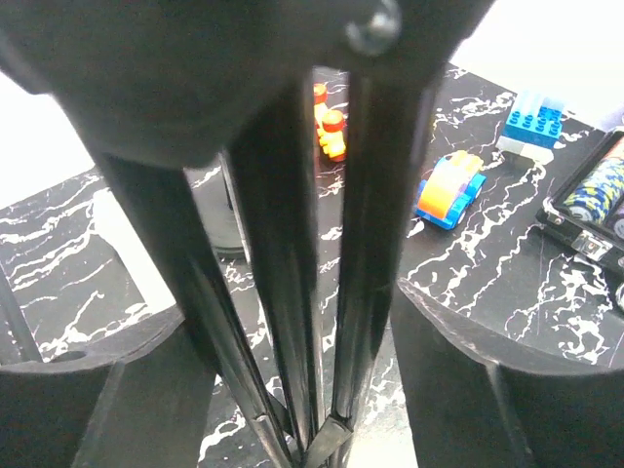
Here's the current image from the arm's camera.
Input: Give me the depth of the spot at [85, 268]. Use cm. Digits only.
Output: 39.2
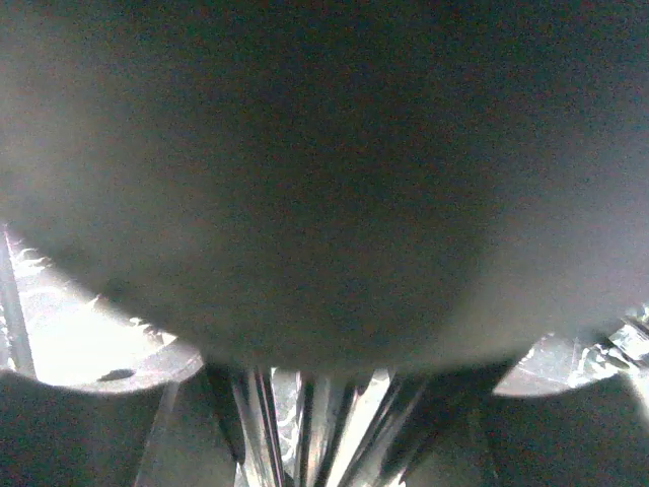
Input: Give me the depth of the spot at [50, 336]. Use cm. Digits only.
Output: 33.1
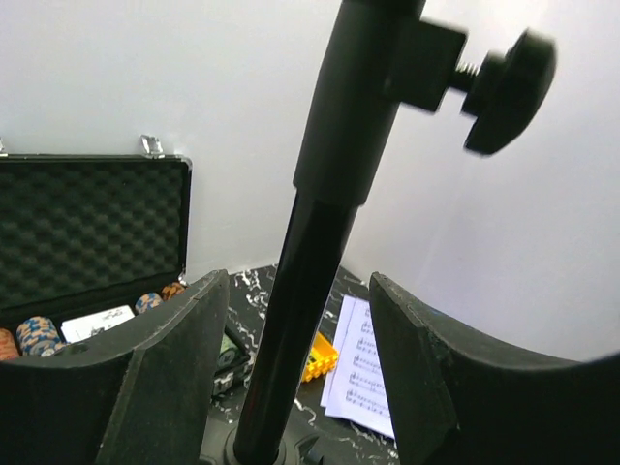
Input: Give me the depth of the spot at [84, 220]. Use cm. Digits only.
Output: 50.6
